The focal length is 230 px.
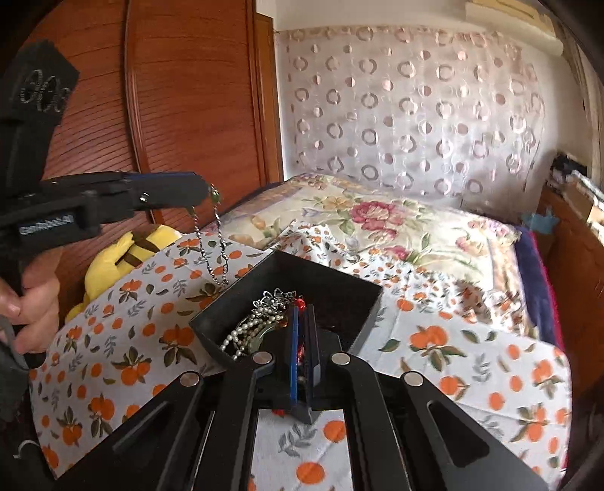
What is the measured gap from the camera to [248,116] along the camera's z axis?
3.546 ft

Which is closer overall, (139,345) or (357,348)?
(357,348)

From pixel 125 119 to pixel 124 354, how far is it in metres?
0.851

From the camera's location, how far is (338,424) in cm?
15.1

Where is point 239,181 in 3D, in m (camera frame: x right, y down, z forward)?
(-0.332, -0.396, 1.185)

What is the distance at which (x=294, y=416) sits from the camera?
0.158 meters

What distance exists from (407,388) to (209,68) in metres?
1.218

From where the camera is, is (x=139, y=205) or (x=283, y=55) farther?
(x=283, y=55)

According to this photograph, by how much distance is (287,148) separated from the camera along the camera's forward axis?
219.2 centimetres

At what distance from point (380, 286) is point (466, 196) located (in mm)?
1943

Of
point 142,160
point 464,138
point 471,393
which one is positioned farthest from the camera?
point 464,138

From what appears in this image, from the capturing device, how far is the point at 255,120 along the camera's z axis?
1.121 metres

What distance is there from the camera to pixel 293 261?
0.251 meters

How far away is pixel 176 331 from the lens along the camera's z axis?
0.239m

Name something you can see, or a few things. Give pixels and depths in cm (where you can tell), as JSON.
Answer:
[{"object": "red cord", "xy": [300, 302]}, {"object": "green-bead chain", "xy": [215, 242]}, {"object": "black box", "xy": [332, 291], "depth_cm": 23.4}]

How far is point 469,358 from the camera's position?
0.177 m

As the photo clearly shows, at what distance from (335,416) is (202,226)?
1.047m

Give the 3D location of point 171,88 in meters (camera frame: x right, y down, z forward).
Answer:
(-0.524, -0.672, 0.648)
